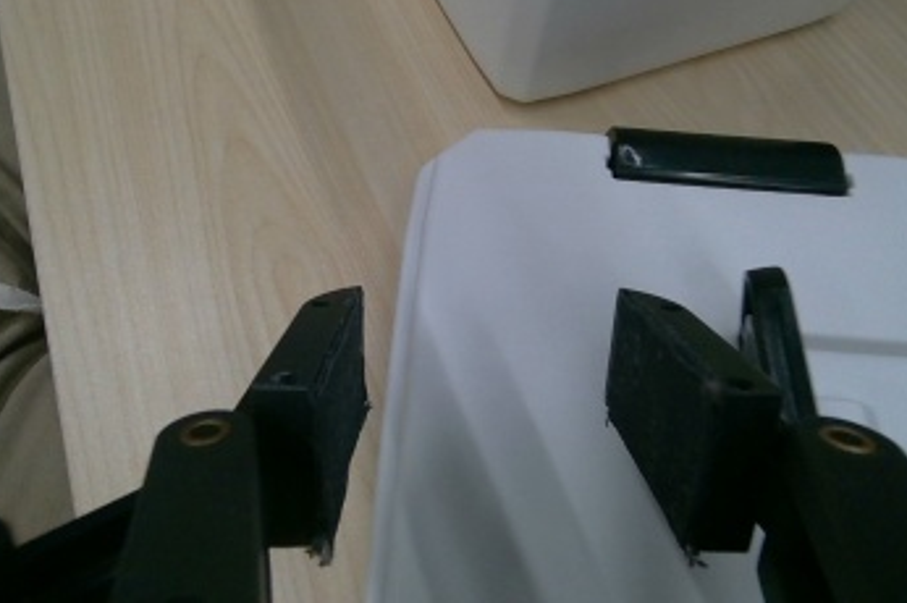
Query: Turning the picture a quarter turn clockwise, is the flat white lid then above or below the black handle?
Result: above
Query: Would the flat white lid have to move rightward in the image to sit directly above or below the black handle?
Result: yes
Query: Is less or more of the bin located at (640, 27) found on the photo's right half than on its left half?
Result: more
